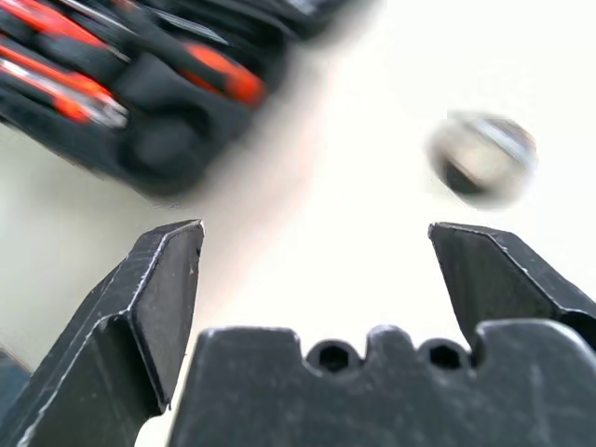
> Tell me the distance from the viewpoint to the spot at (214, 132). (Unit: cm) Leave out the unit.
21.2
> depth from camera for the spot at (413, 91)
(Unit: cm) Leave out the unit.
24.5
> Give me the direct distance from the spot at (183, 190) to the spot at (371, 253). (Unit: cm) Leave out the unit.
10.4
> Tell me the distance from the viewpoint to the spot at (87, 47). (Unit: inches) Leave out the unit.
9.6
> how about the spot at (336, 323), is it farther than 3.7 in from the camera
Yes
